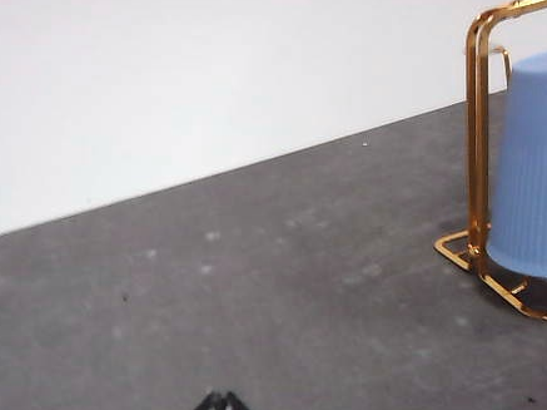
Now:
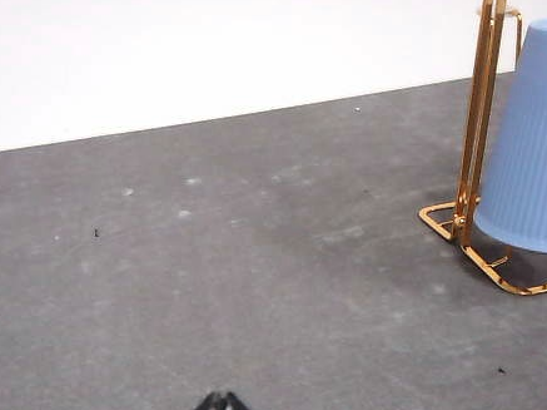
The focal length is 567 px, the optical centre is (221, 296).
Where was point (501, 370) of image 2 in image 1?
[531, 400]
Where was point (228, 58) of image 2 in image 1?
[234, 113]
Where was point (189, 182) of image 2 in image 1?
[209, 237]
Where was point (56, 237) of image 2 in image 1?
[88, 306]
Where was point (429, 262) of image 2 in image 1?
[450, 294]
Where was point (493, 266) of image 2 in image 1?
[514, 292]
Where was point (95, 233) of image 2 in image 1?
[124, 298]
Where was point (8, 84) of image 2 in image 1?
[31, 164]
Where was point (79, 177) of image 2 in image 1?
[104, 243]
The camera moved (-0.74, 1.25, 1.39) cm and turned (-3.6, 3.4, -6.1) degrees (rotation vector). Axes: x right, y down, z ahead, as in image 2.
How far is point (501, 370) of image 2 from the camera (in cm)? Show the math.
Same point in image 1: (531, 400)
Lens distortion: small
Corrected for the turn = (531, 400) rotated by (3.6, -3.4, 6.1) degrees = (475, 390)
Shift in x = 475 - 501 = -26 px
Pixels from centre = 475 - 221 = 254 px
Depth = (focal length * move right - pixels from centre * move ahead) / shift = (567 * (-0.74) - 254 * 1.39) / (-26) = (-419.58 - 353.06) / (-26) = -772.64 / (-26) = 29.7 cm
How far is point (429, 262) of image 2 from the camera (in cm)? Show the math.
Same point in image 1: (450, 294)
Lens distortion: small
Corrected for the turn = (450, 294) rotated by (3.6, -3.4, 6.1) degrees = (413, 281)
Shift in y = 281 - 262 = 19 px
Pixels from centre = 281 - 296 = -15 px
Depth = (focal length * move down - pixels from centre * move ahead) / shift = (567 * 1.25 - (-15) * 1.39) / 19 = (708.75 - (-20.85)) / 19 = 729.6 / 19 = 38.4 cm
